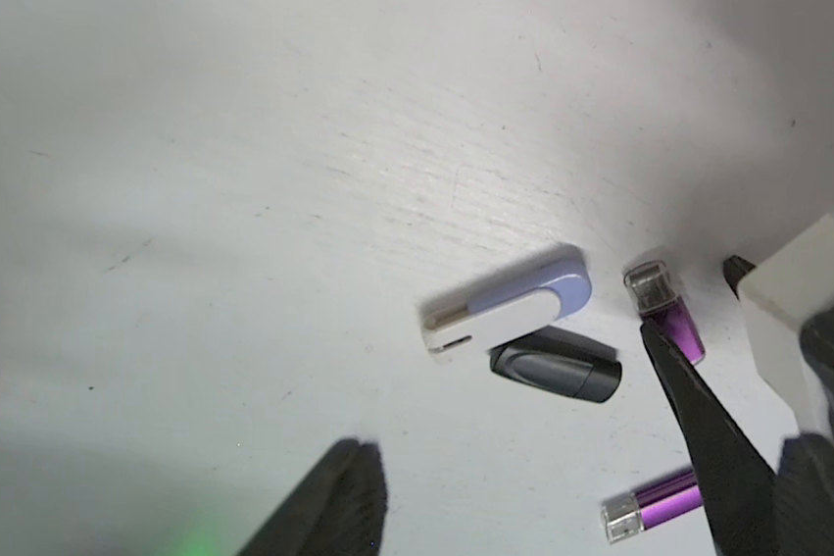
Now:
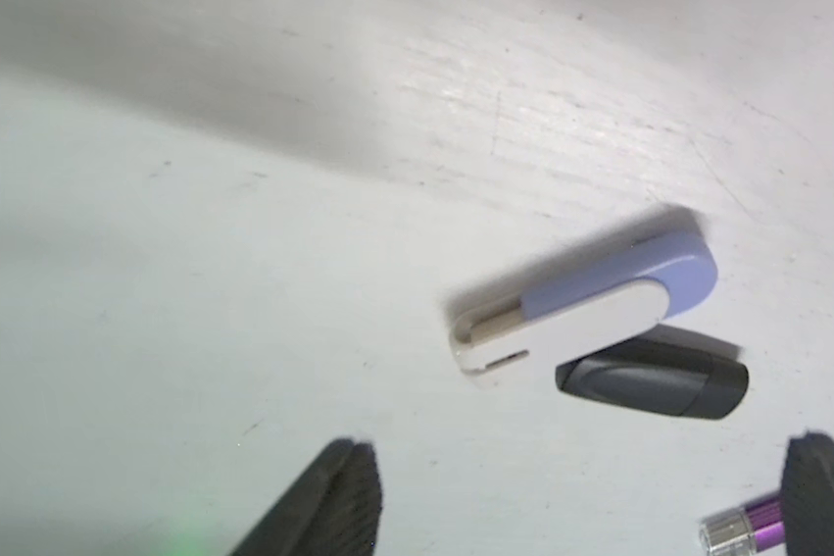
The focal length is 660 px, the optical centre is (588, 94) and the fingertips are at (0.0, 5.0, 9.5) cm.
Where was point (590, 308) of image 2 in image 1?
[510, 306]
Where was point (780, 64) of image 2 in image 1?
[622, 155]
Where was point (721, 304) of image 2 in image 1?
[595, 313]
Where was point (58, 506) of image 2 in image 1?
[152, 450]
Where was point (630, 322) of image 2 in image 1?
[535, 319]
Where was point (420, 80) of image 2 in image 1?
[413, 162]
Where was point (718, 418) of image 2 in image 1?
[601, 402]
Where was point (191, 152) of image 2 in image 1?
[281, 202]
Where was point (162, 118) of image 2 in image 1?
[268, 181]
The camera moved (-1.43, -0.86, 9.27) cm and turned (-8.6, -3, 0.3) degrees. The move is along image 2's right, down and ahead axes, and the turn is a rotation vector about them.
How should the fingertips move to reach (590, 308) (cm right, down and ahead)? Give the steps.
Same point in image 1: (510, 306)
Lens distortion: small
With the camera's turn undone = (510, 306) rotated by (8.6, 3, -0.3) degrees = (548, 201)
Shift in y = 201 - 308 = -107 px
Pixels from centre = 201 - 94 = 107 px
Depth = (focal length × move down - pixels from centre × move ahead) / shift = (660 × (-0.86) - 107 × 9.27) / (-107) = (-567.6 - 991.89) / (-107) = -1559.49 / (-107) = 14.6 cm
Right of the camera ≈ 0.1 cm
Down from the camera ≈ 4.4 cm
Offset = (right, down, depth) - fingertips = (0.1, 4.4, 14.6) - (0.0, 5.0, 9.5) = (0.1, -0.6, 5.1) cm
Would closing now pinch that exact spot? no
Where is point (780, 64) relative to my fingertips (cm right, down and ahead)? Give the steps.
Same point in image 1: (622, 155)
Lens distortion: small
With the camera's turn undone = (622, 155) rotated by (8.6, 3, -0.3) degrees = (657, 55)
Shift in x = 657 - 780 = -123 px
Pixels from centre = 657 - 588 = 69 px
Depth = (focal length × move right - pixels from centre × move ahead) / shift = (660 × (-1.43) - 69 × 9.27) / (-123) = (-943.8 - 639.63) / (-123) = -1583.43 / (-123) = 12.9 cm
Right of the camera = (x - centre x) × depth / focal length = (780 - 588) × 12.9 / 660 = 3.8 cm
Down from the camera = (y - centre y) × depth / focal length = (64 - 94) × 12.9 / 660 = -0.6 cm
Offset = (right, down, depth) - fingertips = (3.8, -0.6, 12.9) - (0.0, 5.0, 9.5) = (3.8, -5.6, 3.4) cm
Would closing now pinch that exact spot? no
